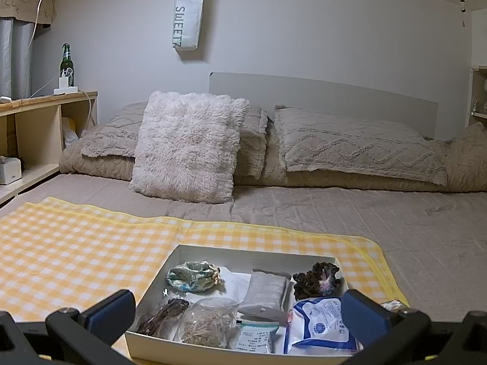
Assuming the lens faces north, is the green scrunchie near (193,277) east or west of the dark scrunchie near (317,278)? West
If this photo were rotated 180 degrees, which side of the green scrunchie near (193,277) would the dark scrunchie near (317,278) be on: left or right? Left
